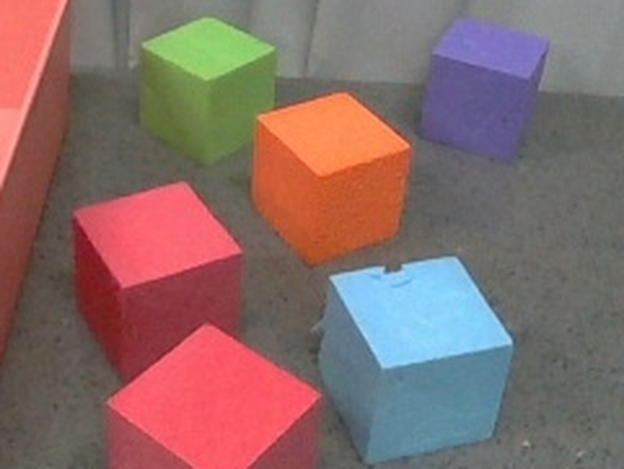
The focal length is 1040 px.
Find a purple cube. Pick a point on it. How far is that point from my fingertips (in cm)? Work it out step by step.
Where the fingertips would meet: at (349, 358), depth: about 10.2 cm
Purple cube: at (485, 66), depth: about 62.6 cm
Ahead = object depth - fingertip depth = 62.6 - 10.2 = 52.4 cm
Right of the fingertips: about 13.5 cm
Down from the fingertips: about -8.2 cm
Straight-line distance = sqrt(ahead^2 + right^2 + down^2) = sqrt(52.4^2 + 13.5^2 + (-8.2)^2) = 54.7 cm
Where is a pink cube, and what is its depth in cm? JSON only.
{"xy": [213, 434], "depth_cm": 38.0}
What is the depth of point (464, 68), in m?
0.631
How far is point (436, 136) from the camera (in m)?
0.666
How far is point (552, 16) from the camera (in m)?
0.702
